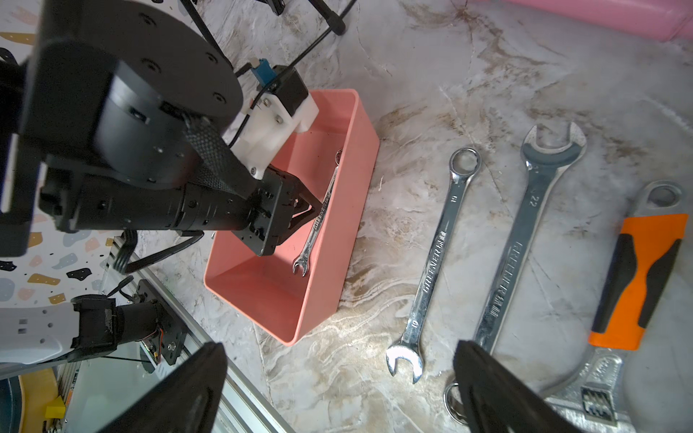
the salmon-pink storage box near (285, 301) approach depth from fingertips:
17 centimetres
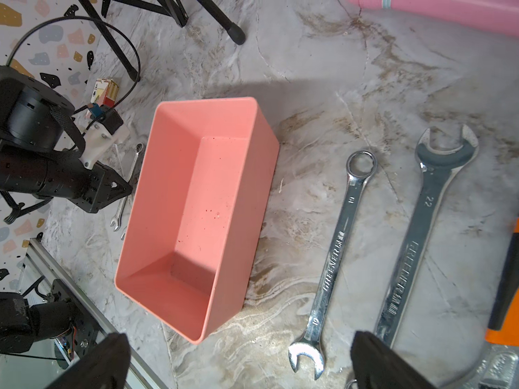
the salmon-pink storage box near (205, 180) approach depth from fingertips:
27 centimetres
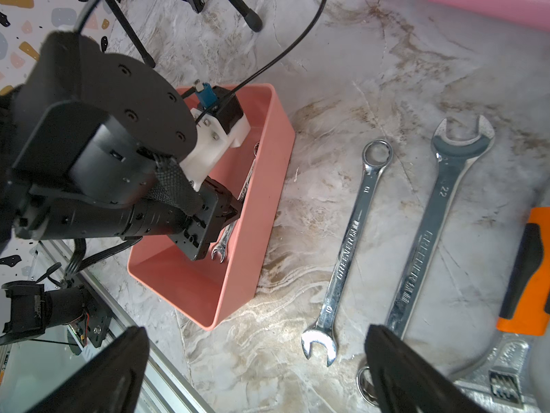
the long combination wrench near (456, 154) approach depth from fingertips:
14 centimetres
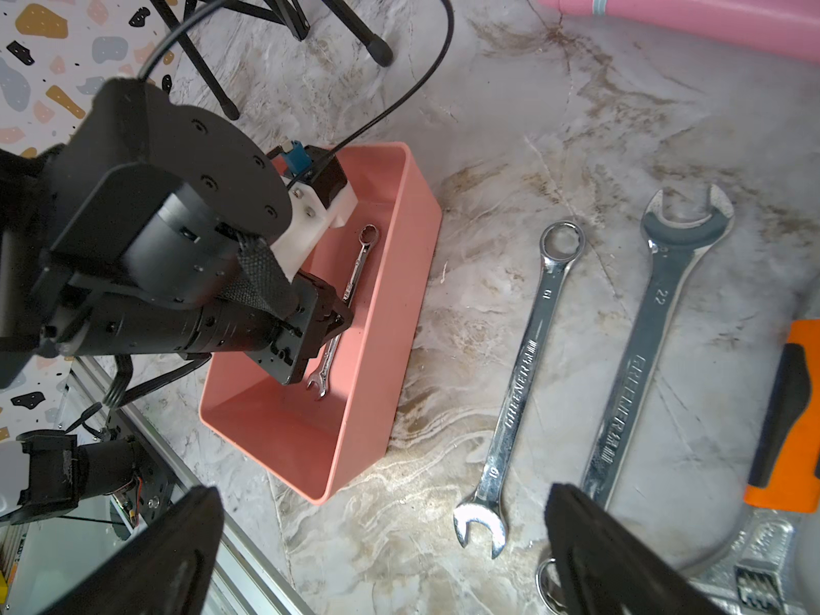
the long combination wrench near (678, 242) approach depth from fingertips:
14 centimetres
